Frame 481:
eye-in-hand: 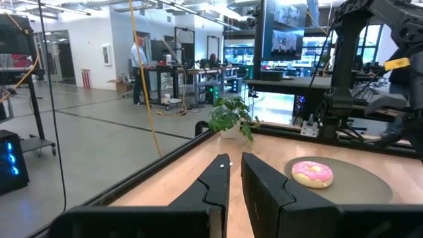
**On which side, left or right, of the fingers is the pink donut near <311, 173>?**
Right.

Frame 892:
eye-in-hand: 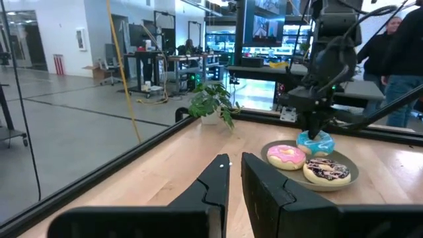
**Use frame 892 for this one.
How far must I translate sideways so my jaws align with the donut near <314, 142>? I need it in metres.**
Close to 0.21 m to the right.

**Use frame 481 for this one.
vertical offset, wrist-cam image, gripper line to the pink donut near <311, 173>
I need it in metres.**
0.19 m down in the tool frame.

